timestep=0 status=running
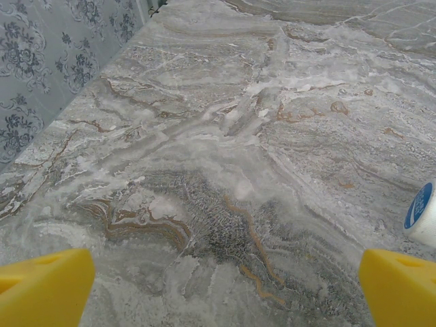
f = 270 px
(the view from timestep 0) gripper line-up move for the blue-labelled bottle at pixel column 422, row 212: right by 9cm, up by 0cm
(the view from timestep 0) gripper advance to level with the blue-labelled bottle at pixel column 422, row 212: 3cm
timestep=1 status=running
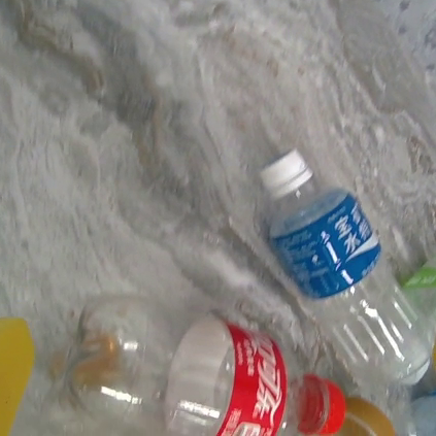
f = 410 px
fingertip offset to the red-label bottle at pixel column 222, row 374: left by 0cm, down by 8cm, forward by 6cm
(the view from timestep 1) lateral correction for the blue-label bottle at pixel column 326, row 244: right by 6cm
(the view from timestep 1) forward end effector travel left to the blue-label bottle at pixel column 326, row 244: 14cm
